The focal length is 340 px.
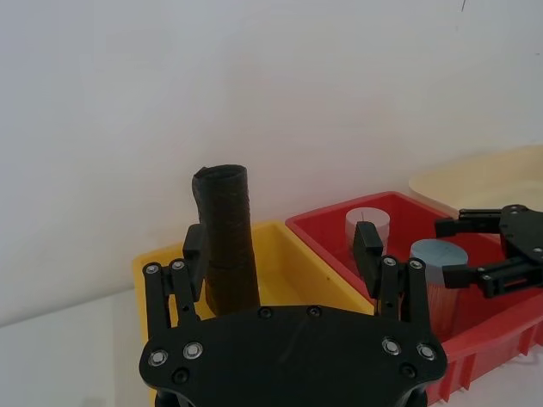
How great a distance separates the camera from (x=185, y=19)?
0.348 m

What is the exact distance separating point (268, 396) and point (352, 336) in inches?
1.31

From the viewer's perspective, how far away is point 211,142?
401 mm

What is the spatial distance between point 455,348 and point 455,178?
39.7 cm

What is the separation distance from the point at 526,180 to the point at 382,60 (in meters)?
0.396

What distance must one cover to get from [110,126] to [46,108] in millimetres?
58

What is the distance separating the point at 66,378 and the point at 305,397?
326 millimetres

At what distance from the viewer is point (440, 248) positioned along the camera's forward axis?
32.8 centimetres

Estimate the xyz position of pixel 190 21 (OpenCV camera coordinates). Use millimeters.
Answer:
(-84, -189, 350)

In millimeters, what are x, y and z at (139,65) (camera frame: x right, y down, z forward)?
(-135, -141, 345)

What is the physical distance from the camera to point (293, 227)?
0.423m

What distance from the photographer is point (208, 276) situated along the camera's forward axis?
1.059ft

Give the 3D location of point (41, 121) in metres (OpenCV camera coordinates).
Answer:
(-0.222, -0.079, 0.324)

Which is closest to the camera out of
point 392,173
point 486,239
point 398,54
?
point 486,239

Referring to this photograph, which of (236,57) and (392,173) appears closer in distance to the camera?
(236,57)

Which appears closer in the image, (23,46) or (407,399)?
(407,399)

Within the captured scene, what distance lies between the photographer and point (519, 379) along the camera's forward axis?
0.290 meters

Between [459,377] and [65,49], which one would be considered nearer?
[459,377]

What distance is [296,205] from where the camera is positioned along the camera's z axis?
485mm

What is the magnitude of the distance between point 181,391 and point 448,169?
56.4 centimetres

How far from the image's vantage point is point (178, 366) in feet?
0.330

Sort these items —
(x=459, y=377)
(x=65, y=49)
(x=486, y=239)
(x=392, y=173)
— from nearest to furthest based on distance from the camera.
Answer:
(x=459, y=377)
(x=65, y=49)
(x=486, y=239)
(x=392, y=173)

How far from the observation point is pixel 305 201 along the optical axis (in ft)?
1.606
